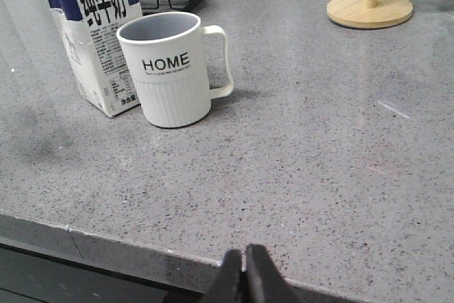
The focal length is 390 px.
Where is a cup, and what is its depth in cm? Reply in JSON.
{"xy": [160, 44], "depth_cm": 32.9}
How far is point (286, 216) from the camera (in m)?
0.287
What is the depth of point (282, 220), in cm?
28.5
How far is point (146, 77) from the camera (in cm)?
35.8
